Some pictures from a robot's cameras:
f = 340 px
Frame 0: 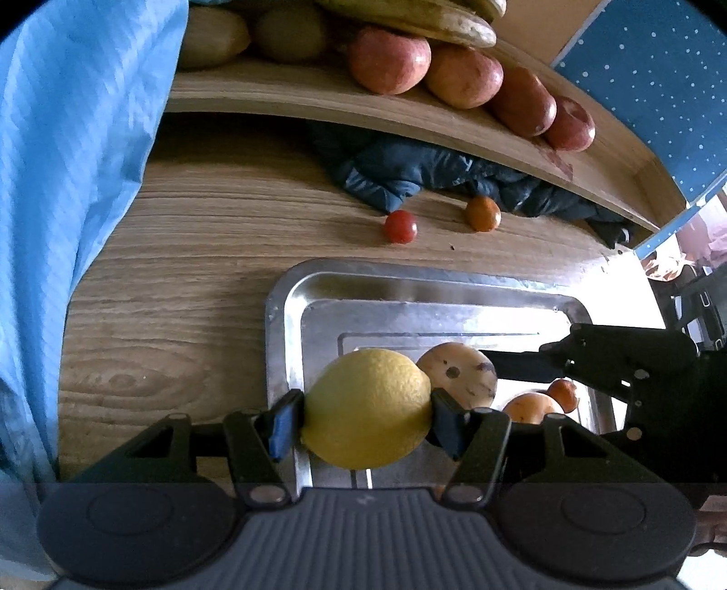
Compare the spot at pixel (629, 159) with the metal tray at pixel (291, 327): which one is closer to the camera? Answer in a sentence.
It's the metal tray at pixel (291, 327).
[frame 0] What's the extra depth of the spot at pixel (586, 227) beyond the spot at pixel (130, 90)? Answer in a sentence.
I'd say 10.5 inches.
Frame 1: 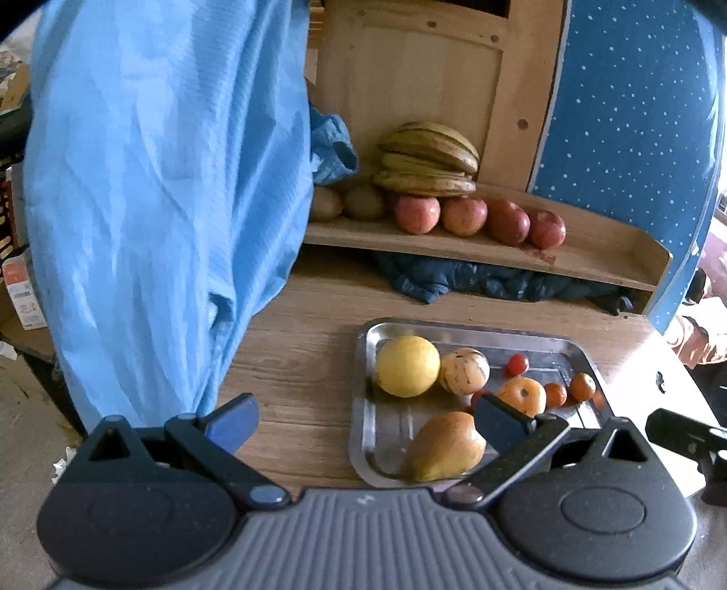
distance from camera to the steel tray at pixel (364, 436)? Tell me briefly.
Depth: 10.3 inches.
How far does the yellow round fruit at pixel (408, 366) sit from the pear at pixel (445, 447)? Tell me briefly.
approx 3.3 inches
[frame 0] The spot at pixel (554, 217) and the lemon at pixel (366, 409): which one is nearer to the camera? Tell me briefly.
The lemon at pixel (366, 409), it seems.
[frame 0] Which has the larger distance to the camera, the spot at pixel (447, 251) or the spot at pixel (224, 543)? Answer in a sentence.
The spot at pixel (447, 251) is further.
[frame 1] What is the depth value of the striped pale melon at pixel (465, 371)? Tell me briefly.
Approximately 11.6 inches.
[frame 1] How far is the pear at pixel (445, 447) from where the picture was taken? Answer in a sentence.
I'd say 8.8 inches.
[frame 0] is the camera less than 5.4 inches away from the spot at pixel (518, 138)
no
